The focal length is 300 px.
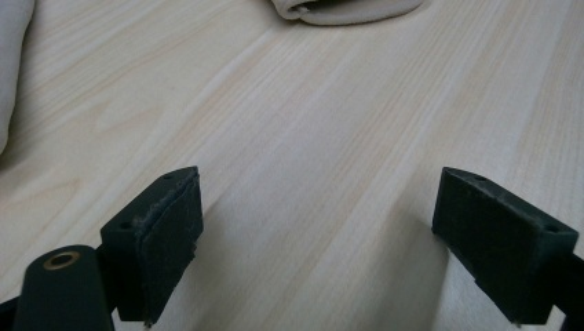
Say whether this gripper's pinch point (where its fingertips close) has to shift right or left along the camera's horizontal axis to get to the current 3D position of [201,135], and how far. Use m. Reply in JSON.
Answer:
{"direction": "left", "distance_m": 0.047}

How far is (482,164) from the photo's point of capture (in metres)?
0.119

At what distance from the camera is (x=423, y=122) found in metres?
0.128

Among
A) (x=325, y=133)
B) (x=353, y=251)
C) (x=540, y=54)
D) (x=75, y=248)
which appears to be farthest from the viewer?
(x=540, y=54)

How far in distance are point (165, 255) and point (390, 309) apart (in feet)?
0.232

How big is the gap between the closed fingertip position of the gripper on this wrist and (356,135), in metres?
0.028

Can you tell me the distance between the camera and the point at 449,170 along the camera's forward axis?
0.083 metres

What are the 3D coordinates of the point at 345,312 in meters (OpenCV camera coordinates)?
(0.017, 0.047, 0.095)

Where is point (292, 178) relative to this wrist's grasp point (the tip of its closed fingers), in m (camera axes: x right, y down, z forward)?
(-0.009, -0.003, 0.002)

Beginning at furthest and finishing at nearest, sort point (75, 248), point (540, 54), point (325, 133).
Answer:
1. point (540, 54)
2. point (325, 133)
3. point (75, 248)

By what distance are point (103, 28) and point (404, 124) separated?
0.157 m

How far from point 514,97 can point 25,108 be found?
21.7 cm

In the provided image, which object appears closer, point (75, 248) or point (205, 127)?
point (75, 248)

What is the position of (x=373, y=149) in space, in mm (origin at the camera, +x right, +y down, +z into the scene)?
(33, -7, 122)

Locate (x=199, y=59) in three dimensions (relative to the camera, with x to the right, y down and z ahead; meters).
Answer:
(-0.045, -0.051, 0.143)

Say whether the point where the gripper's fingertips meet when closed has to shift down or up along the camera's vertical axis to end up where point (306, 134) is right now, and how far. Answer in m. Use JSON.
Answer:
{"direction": "up", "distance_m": 0.020}

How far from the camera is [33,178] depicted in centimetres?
11.4

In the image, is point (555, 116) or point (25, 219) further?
point (555, 116)

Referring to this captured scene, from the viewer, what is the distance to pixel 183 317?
0.094m

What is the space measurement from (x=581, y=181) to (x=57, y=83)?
0.226m

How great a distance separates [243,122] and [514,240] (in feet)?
0.327

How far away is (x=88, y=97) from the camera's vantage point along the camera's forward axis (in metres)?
0.132

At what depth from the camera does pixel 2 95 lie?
126 mm

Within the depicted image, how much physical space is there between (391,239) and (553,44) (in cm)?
13.6

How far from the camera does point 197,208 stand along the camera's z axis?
86 millimetres

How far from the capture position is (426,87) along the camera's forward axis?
0.136 meters
